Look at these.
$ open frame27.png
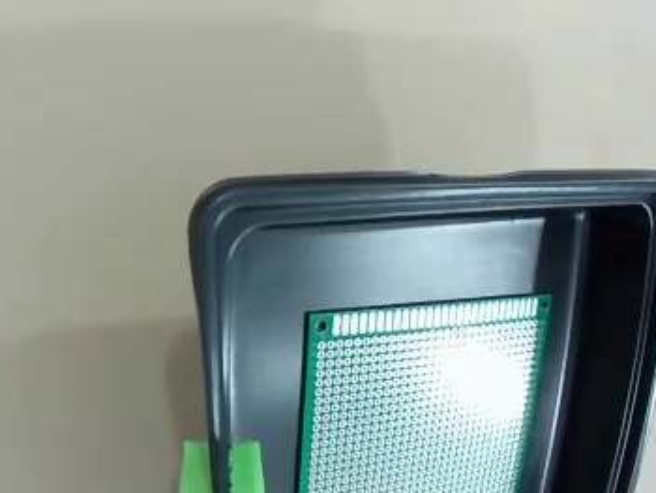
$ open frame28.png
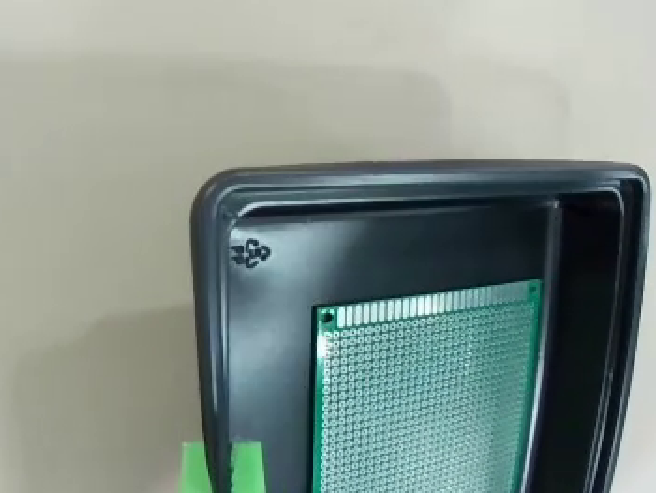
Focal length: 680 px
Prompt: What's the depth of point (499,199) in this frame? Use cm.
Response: 19.2 centimetres

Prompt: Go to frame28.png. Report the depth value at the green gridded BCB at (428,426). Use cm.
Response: 19.5 centimetres

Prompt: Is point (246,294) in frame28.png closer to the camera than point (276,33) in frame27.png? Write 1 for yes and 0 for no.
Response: 1

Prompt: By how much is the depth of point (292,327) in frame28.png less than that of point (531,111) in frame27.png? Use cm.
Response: 8.0 centimetres

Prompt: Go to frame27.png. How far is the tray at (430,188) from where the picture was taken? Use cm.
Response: 14.0 centimetres

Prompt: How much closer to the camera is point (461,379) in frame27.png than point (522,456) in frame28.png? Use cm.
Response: 3.2 centimetres

